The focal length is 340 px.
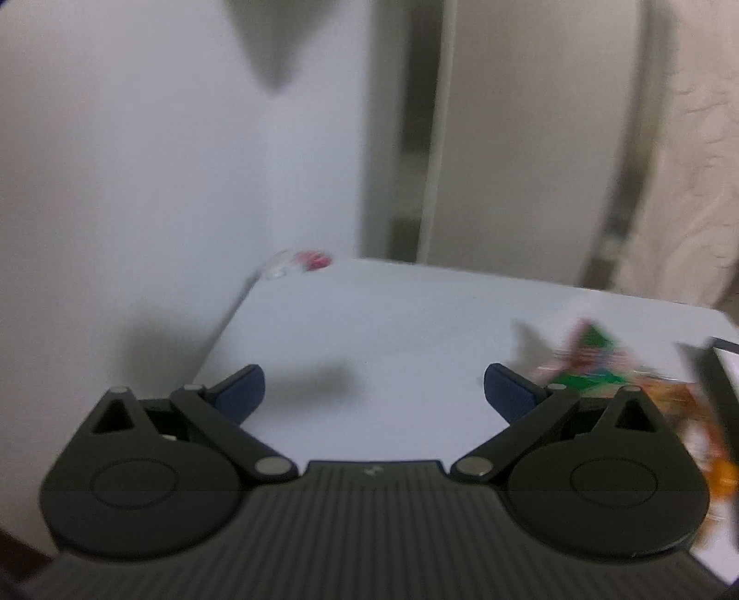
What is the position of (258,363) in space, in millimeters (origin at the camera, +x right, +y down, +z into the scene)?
(-105, 71, 294)

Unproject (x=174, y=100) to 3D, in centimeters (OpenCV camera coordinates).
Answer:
(-20.0, -18.5, 26.5)

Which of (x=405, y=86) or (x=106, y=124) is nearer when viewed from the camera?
(x=106, y=124)

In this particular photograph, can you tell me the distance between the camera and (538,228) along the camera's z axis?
47.1cm

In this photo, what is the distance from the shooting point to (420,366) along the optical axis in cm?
30.7

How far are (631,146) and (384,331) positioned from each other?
432 millimetres

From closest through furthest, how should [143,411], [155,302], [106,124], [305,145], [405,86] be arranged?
[143,411], [106,124], [155,302], [405,86], [305,145]

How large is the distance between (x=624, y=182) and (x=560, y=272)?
0.184m

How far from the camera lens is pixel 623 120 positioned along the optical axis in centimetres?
34.5

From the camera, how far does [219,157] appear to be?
373mm

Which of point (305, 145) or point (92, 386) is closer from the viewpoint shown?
point (92, 386)

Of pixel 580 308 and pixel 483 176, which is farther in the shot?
pixel 483 176

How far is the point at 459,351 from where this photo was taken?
325 millimetres

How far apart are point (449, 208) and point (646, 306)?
35.1 cm

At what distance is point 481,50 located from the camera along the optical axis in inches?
13.65

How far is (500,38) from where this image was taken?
1.085 ft

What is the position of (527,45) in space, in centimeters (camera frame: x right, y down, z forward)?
(19.6, -30.7, 32.8)

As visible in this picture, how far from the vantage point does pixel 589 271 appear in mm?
486

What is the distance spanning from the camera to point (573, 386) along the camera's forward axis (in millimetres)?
225

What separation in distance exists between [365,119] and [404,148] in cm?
8.9

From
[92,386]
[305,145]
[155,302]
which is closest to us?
[92,386]

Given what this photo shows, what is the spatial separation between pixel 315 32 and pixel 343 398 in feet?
1.593

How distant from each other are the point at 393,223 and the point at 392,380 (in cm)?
27.4
